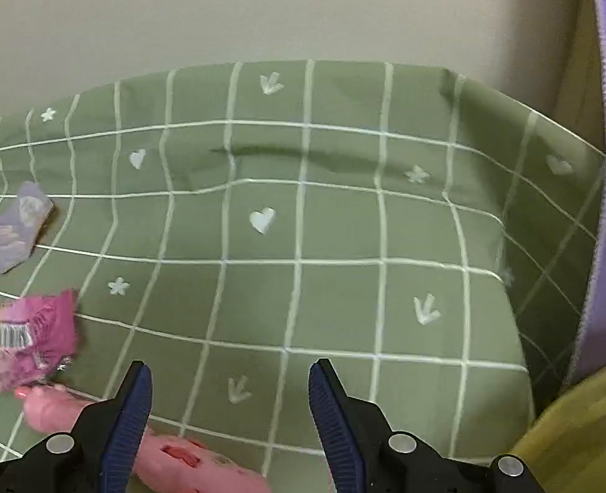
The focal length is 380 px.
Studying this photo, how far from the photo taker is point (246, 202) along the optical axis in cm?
22.6

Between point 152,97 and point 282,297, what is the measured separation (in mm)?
159

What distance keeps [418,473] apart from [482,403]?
0.411 feet

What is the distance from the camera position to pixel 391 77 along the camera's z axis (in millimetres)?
205

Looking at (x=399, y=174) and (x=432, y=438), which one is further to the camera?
(x=399, y=174)

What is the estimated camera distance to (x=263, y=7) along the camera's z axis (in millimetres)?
208

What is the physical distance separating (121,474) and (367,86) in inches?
8.46

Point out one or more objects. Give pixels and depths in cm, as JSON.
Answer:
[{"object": "wrapper", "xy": [25, 342], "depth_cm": 17.5}]

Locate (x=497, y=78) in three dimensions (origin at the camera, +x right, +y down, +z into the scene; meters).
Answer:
(0.135, -0.111, 0.217)

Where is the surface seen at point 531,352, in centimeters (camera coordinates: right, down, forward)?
(15.1, 6.3, 21.0)

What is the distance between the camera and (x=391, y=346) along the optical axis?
18.0 centimetres

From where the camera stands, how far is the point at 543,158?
17.9cm

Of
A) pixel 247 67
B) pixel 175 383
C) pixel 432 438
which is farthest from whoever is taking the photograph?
pixel 247 67

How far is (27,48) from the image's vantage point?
8.90 inches

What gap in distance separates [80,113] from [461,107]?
0.265m

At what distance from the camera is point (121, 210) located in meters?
0.254

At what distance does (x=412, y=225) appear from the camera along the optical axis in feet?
0.680
